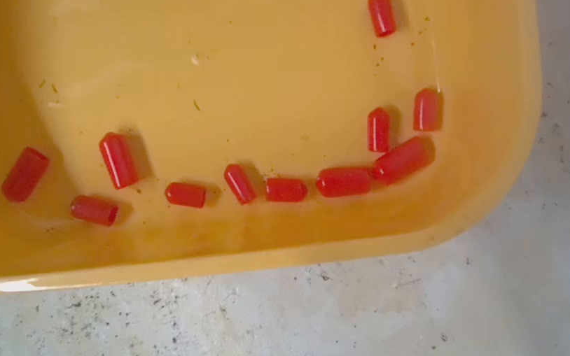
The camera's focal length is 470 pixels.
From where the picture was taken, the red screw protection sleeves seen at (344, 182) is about 9in away.
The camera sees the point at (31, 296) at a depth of 11in.
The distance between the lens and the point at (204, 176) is 9in.
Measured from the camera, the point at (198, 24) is 9in away.
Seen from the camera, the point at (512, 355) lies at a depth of 9in.
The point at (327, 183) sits 9in from the camera.
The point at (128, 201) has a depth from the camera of 9in.
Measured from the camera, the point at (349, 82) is 9in away.
